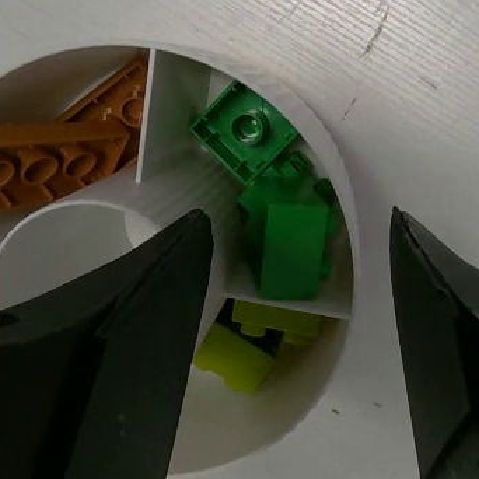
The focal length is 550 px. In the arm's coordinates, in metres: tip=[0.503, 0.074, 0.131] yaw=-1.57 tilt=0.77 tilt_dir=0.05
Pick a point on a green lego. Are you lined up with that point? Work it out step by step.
Green lego: pixel (243, 129)
Going straight down, the gripper lands at: (306, 203)
Offset right in the picture ≈ -0.028 m
Offset up in the picture ≈ 0.021 m
Picture right, in the arm's axes = (cos(yaw), sin(yaw)) = (cos(-1.57), sin(-1.57)) = (0.001, -1.000)
Picture up, in the arm's axes = (-sin(yaw), cos(yaw)) = (1.000, 0.001)
Move = offset right × picture right + offset up × picture up = -0.028 × (0.001, -1.000) + 0.021 × (1.000, 0.001) = (0.021, 0.028) m
New position = tip + move = (0.503, 0.074) + (0.021, 0.028) = (0.524, 0.102) m
Distance to move = √(0.021² + 0.028²) = 0.035 m
Lined up (within 0.02 m)? 0.035 ≥ 0.02, so no
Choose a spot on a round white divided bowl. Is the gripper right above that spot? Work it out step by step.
Round white divided bowl: pixel (52, 244)
Going straight down, the gripper lands at: (306, 203)
Offset right in the picture ≈ -0.071 m
Offset up in the picture ≈ -0.009 m
Picture right, in the arm's axes = (cos(yaw), sin(yaw)) = (cos(-1.57), sin(-1.57)) = (0.001, -1.000)
Picture up, in the arm's axes = (-sin(yaw), cos(yaw)) = (1.000, 0.001)
Move = offset right × picture right + offset up × picture up = -0.071 × (0.001, -1.000) + (-0.009) × (1.000, 0.001) = (-0.009, 0.071) m
New position = tip + move = (0.503, 0.074) + (-0.009, 0.071) = (0.494, 0.145) m
Distance to move = √((-0.009)² + 0.071²) = 0.072 m
Lined up (within 0.02 m)? 0.072 ≥ 0.02, so no
